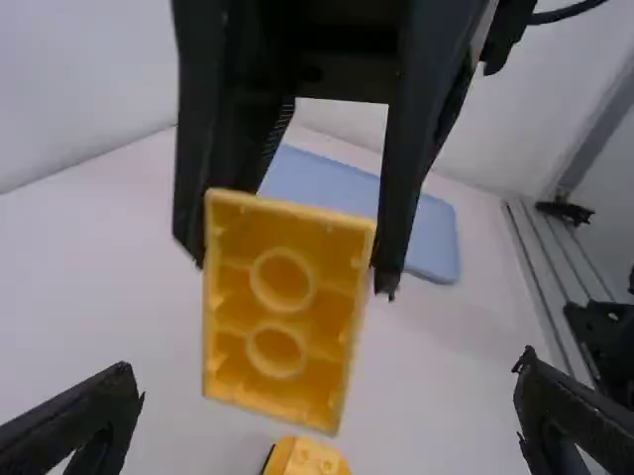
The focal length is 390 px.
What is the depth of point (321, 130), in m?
0.923
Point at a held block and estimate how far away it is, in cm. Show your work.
Pixel: (281, 308)
Edge pixels: (203, 298), (360, 328)
Span in pixels = √((360 − 203)² + (328 − 298)²) = 160 px
Real span ≈ 3.3 cm
Depth = focal length × real span / span in pixels = 390 × 3.3 / 160 = 8.0 cm
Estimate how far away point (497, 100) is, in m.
0.792
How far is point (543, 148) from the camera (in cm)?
82.5
